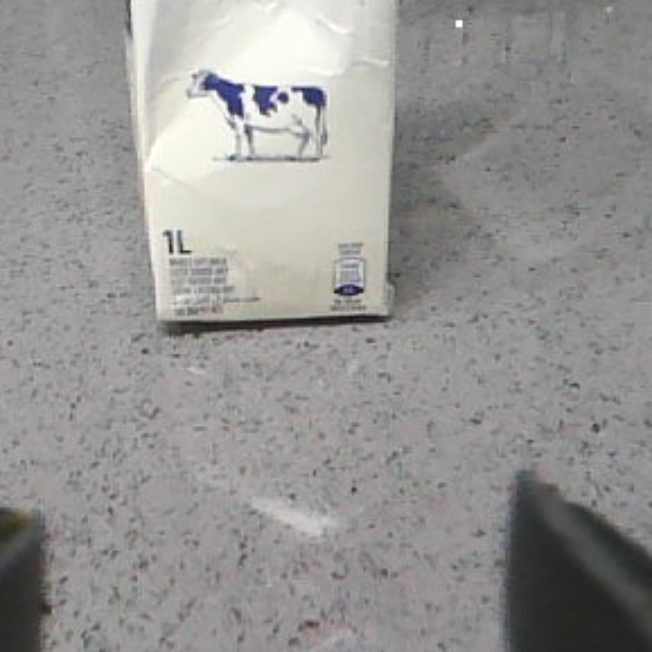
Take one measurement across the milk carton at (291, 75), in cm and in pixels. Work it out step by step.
Actual size ≈ 7.2 cm
Endpoints: (129, 75), (393, 75)
Size in pixels = 393 - 129 = 264 px
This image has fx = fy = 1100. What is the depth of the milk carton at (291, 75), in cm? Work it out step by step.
Depth = focal length * actual size / size in pixels = 1100 * 7.2 / 264 = 30.0 cm
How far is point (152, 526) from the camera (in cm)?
29.4
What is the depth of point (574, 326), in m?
0.349
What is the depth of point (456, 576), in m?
0.276
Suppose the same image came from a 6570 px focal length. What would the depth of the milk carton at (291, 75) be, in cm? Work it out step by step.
Depth = focal length * actual size / size in pixels = 6570 * 7.2 / 264 = 179.2 cm
